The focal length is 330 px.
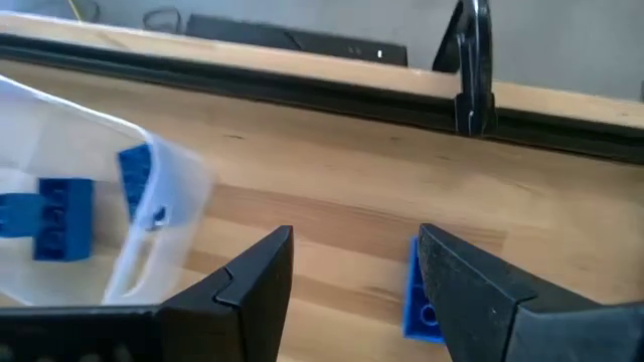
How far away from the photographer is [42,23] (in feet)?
0.946

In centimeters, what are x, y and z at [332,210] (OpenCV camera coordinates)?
(0.4, 2.2, 25.0)

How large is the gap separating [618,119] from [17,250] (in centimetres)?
48.4

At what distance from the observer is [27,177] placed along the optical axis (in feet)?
0.945

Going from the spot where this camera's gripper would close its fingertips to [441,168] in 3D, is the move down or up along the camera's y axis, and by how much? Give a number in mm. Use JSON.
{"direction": "up", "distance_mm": 29}

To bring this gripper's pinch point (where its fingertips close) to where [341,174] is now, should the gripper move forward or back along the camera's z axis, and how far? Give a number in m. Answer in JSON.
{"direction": "forward", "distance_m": 0.142}

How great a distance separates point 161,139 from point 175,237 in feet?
0.271

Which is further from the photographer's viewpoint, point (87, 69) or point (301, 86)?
point (87, 69)

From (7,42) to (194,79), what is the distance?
0.194 metres

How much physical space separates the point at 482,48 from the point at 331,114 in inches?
4.49

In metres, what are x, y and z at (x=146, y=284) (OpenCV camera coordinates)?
(-0.127, 0.071, 0.226)

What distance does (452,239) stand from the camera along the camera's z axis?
91 mm

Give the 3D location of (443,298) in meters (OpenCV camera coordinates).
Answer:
(0.031, 0.031, 0.087)

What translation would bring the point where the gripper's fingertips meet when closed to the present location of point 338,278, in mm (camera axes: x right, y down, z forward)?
(-2, 53, 135)

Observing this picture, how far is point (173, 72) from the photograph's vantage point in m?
0.269

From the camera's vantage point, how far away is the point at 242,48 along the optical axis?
26.5cm

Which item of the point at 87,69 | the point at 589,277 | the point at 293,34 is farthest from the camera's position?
the point at 87,69

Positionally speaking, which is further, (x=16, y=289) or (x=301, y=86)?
(x=16, y=289)

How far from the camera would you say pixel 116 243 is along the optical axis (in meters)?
0.271

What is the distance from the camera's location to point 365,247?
0.244m

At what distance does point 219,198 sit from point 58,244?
0.124 meters

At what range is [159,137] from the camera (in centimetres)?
27.4

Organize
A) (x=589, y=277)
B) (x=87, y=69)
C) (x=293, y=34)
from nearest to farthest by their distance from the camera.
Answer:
(x=589, y=277), (x=293, y=34), (x=87, y=69)

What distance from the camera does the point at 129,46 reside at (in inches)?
10.69

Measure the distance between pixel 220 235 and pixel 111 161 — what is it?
0.119 meters

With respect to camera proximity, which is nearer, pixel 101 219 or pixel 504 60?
pixel 504 60

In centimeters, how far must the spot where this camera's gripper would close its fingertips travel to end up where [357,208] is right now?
13.9
